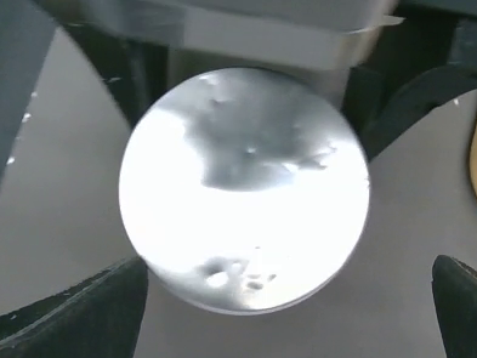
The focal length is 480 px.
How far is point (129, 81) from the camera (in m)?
0.155
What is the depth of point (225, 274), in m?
0.151
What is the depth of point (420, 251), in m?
0.247
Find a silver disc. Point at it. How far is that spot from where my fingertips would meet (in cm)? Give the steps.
Where the fingertips would meet: pixel (289, 274), depth ≈ 14.9 cm
Silver disc: pixel (245, 191), depth ≈ 15.4 cm
Ahead = object depth - fingertip depth = 15.4 - 14.9 = 0.5 cm
Right of the fingertips ≈ -1.4 cm
Down from the fingertips ≈ -2.6 cm
Straight-line distance = √(ahead² + right² + down²) = √(0.5² + (-1.4)² + (-2.6)²) = 3.0 cm
